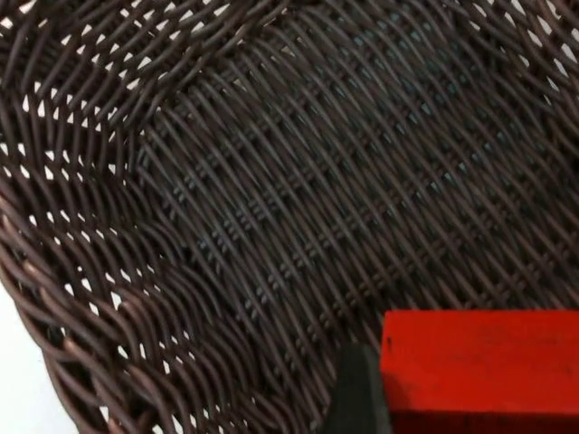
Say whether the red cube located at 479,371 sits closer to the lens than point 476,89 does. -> yes
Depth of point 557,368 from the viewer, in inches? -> 4.5 inches
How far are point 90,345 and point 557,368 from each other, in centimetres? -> 10.9 centimetres
